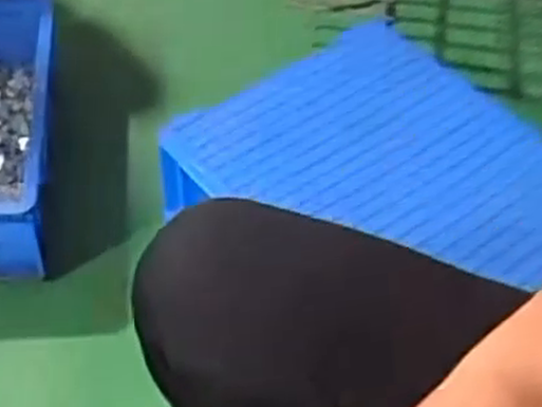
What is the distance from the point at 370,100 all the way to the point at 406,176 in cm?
11.0

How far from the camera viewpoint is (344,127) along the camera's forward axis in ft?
3.085

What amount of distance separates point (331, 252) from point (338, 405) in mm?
98

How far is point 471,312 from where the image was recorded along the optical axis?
53.4 centimetres

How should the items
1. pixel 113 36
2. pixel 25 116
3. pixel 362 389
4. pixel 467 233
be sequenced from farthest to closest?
1. pixel 113 36
2. pixel 25 116
3. pixel 467 233
4. pixel 362 389

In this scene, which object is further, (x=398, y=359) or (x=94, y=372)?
(x=94, y=372)

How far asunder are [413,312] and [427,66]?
0.540 metres

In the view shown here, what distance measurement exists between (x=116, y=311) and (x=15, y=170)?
22.1cm

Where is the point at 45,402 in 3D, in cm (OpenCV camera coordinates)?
(-24.4, 21.5, 88.6)

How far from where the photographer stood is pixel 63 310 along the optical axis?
96.6 centimetres

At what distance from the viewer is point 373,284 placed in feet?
1.786

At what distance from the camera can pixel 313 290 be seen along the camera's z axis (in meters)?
0.544

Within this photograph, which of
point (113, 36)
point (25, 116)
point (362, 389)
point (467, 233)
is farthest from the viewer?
point (113, 36)

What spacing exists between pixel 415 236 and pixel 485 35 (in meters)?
0.498

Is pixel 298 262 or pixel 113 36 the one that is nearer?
pixel 298 262

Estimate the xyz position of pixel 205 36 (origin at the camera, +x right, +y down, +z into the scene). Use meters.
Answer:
(-0.099, -0.250, 1.250)

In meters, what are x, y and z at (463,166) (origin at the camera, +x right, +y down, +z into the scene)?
(0.202, -0.039, 0.912)

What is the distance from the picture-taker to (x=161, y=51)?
1.240 meters

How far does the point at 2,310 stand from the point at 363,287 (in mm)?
550

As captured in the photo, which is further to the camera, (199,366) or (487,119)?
(487,119)

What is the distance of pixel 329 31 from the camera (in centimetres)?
128.2

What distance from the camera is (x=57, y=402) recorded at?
2.910 feet

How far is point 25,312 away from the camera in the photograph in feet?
3.125
